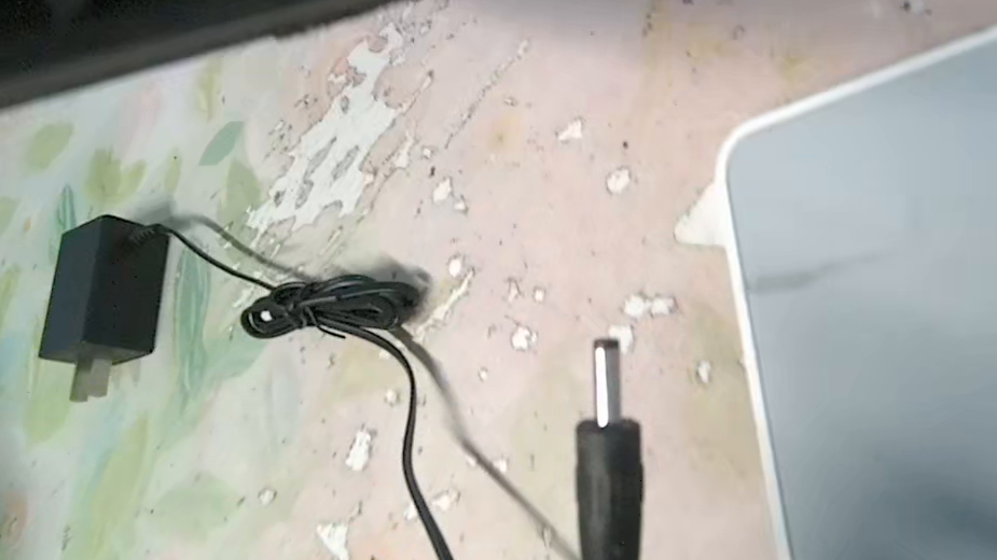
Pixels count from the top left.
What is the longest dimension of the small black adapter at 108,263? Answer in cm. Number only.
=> 7.5
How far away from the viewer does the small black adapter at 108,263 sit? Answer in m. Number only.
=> 0.286
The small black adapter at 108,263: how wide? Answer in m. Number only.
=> 0.042
